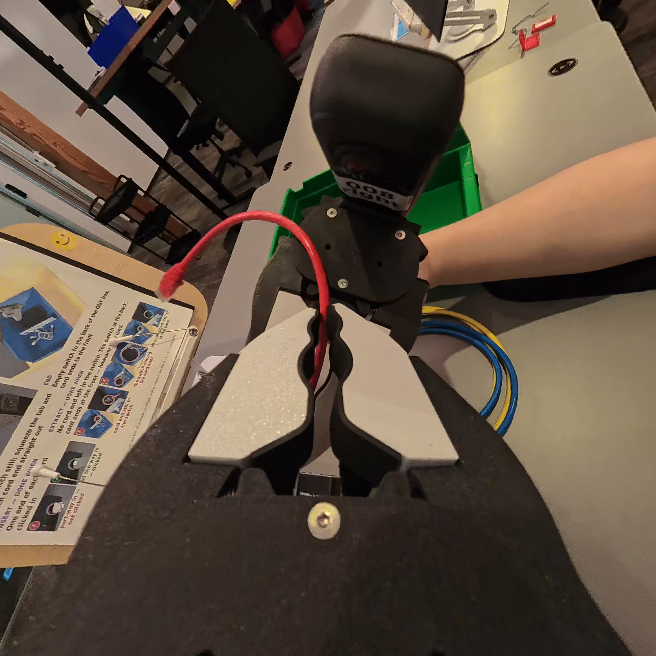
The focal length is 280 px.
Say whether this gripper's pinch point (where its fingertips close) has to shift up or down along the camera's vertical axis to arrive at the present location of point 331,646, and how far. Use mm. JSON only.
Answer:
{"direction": "down", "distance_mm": 51}

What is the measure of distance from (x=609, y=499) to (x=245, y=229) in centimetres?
79.6

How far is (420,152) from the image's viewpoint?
8.4 cm

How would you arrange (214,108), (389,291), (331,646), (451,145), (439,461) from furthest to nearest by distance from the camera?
(214,108) > (451,145) > (389,291) > (439,461) > (331,646)

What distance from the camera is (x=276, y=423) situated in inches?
2.80

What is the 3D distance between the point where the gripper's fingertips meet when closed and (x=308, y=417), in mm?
78

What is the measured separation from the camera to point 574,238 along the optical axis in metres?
0.23

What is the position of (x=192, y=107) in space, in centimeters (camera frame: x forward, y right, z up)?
(491.3, -242.4, 393.1)

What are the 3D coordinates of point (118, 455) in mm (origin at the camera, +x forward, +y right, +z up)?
(317, -241, -147)

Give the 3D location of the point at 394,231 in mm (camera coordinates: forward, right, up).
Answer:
(153, 37, 54)

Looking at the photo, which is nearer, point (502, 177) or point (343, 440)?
point (343, 440)

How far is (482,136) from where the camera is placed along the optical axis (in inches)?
17.74

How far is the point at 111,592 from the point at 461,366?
1.107 ft

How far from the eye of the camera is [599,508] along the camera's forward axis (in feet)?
0.73

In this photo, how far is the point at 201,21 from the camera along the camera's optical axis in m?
1.07

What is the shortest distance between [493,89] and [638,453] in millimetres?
581

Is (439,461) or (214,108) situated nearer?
(439,461)

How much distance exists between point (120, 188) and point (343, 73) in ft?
9.09

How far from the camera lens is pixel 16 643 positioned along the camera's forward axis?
1638 mm

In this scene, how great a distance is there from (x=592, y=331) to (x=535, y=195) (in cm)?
14.8

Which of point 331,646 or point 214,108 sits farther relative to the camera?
point 214,108

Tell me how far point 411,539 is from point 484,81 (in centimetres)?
71.8

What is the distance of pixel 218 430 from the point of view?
0.226 ft

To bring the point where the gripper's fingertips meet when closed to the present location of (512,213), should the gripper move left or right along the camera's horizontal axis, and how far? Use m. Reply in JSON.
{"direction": "right", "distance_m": 0.164}

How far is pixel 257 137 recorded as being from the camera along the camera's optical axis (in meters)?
1.22

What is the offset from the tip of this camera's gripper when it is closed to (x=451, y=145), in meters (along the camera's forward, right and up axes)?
(0.249, 0.177, 0.252)

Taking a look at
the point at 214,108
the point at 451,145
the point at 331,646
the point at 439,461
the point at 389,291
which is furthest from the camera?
the point at 214,108
